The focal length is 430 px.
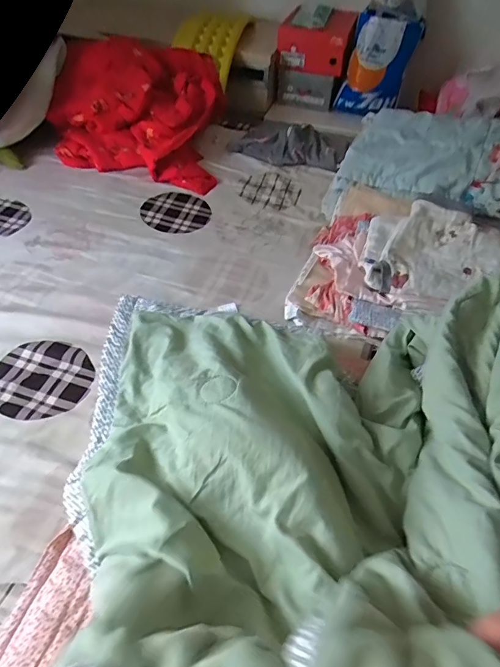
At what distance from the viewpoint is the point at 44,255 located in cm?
101.7

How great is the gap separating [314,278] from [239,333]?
0.934 feet

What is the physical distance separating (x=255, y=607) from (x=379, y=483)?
9.32 inches

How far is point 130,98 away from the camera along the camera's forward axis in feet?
4.195

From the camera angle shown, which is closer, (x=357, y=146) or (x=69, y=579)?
(x=69, y=579)

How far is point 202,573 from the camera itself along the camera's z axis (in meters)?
0.460

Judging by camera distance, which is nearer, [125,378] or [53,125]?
[125,378]

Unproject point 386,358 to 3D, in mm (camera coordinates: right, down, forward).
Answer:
(232, 42, 734)

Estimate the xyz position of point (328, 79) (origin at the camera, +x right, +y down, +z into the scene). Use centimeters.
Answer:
(29.6, -95.8, 162.4)

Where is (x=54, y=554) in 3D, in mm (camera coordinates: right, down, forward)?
(-274, 309, 604)

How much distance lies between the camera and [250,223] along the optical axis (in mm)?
1142

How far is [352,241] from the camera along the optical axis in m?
1.037

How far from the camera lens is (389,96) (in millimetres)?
1662

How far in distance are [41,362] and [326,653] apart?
0.725 m

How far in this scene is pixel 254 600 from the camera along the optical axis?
0.479 meters

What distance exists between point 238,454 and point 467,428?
0.312 m

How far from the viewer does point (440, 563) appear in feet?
1.580

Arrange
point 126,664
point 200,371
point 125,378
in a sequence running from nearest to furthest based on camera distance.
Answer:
point 126,664 < point 200,371 < point 125,378

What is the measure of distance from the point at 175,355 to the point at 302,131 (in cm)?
91.8

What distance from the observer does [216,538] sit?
1.792ft

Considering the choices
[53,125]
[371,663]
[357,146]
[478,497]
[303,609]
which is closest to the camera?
[371,663]

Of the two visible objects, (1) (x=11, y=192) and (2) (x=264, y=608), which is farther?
(1) (x=11, y=192)

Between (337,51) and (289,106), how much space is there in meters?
0.290
